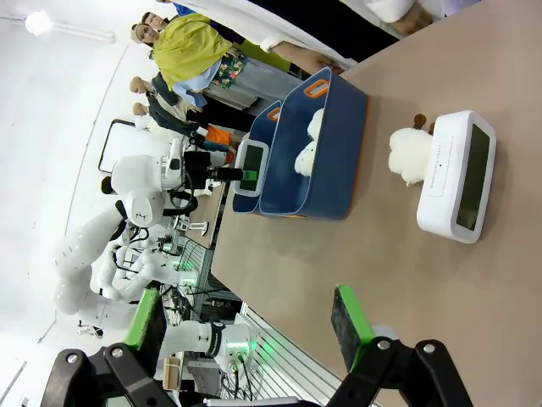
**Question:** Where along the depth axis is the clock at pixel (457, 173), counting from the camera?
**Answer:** The depth is 26.2 centimetres.

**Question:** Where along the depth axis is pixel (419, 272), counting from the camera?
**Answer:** The depth is 36.2 centimetres.

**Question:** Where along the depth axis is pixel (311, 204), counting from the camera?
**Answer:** The depth is 48.8 centimetres.

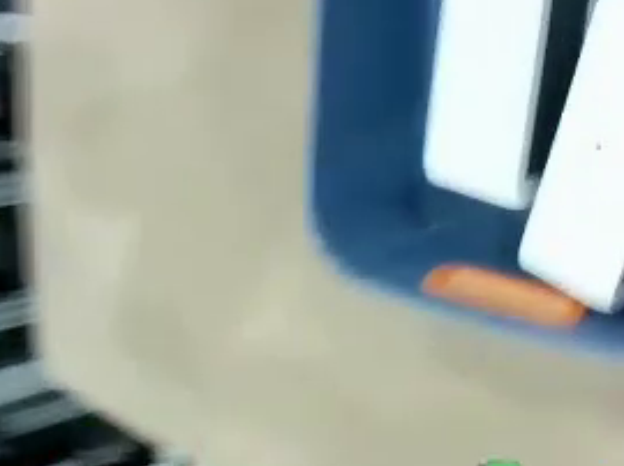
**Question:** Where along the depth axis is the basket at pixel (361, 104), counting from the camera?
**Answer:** The depth is 42.3 centimetres.

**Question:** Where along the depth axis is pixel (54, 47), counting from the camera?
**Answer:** The depth is 71.2 centimetres.

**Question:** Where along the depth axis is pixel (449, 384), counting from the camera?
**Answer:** The depth is 49.3 centimetres.

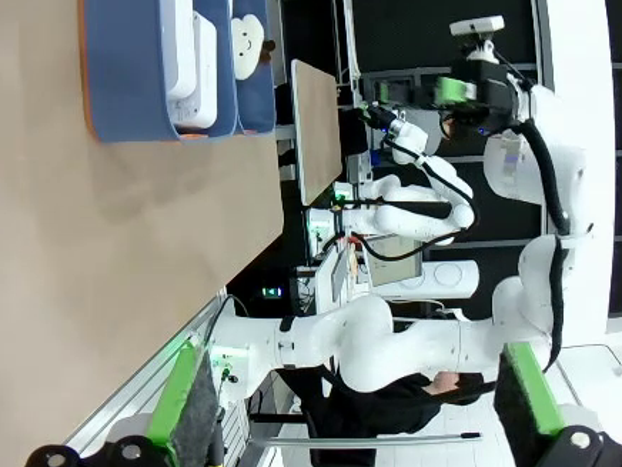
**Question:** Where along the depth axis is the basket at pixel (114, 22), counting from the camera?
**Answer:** The depth is 43.3 centimetres.

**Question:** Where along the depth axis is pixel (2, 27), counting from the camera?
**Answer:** The depth is 33.8 centimetres.

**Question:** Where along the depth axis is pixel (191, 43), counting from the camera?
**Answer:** The depth is 51.9 centimetres.

